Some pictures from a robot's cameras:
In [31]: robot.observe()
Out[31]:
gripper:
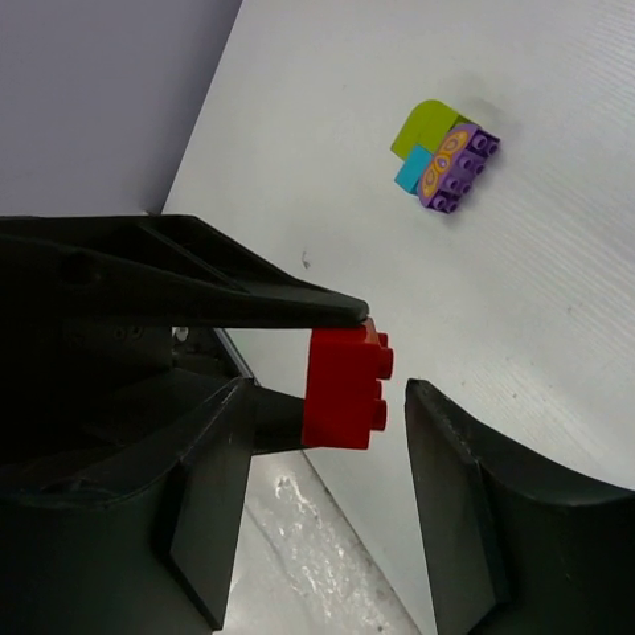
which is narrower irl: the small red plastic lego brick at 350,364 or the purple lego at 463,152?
small red plastic lego brick
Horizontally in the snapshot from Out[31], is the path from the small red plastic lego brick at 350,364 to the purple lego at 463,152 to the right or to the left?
right
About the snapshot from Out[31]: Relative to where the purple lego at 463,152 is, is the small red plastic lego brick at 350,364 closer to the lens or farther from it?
closer
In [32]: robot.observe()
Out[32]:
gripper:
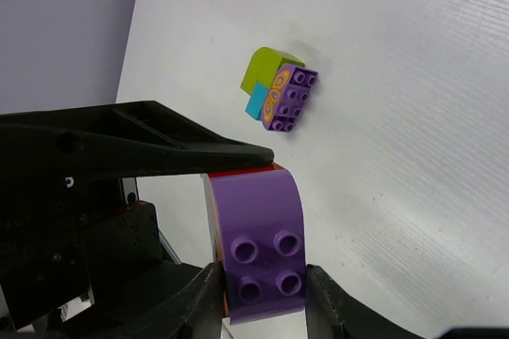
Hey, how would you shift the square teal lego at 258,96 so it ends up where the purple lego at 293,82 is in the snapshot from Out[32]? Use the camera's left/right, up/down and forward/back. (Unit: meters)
0.031 right, 0.004 up, 0.025 back
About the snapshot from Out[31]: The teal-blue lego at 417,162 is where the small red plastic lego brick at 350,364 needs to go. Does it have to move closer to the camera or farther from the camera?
farther
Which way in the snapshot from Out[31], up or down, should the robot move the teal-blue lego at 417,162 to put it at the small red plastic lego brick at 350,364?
down
